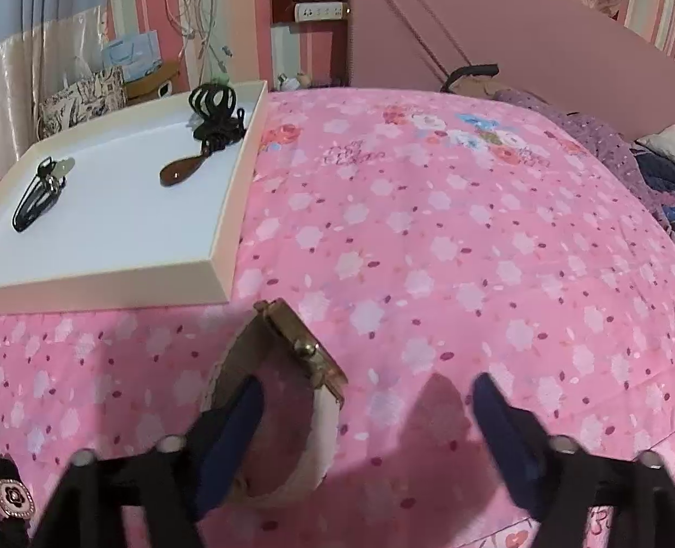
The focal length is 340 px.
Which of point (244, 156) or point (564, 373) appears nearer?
point (564, 373)

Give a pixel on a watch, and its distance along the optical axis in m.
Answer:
(300,359), 0.111 m

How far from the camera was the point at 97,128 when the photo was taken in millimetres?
285

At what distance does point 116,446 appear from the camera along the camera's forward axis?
112 mm

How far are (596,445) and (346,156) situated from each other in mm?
239

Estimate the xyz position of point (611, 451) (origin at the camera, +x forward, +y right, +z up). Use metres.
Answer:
(0.099, 0.125, -0.082)

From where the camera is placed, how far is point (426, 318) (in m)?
0.151

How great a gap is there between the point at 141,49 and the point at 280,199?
102.1cm

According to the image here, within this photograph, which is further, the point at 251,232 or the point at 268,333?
the point at 251,232

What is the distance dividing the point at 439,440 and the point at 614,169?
34.42 inches

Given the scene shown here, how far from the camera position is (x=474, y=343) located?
0.141 metres

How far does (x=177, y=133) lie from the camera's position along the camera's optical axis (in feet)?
0.957

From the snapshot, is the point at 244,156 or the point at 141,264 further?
the point at 244,156

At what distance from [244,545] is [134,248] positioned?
0.591 ft

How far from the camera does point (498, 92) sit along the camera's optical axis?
2.529 feet

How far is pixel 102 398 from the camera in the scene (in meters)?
0.126

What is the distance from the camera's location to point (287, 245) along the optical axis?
186mm

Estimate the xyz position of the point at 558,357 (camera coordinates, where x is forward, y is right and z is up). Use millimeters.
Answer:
(134, 106, -40)
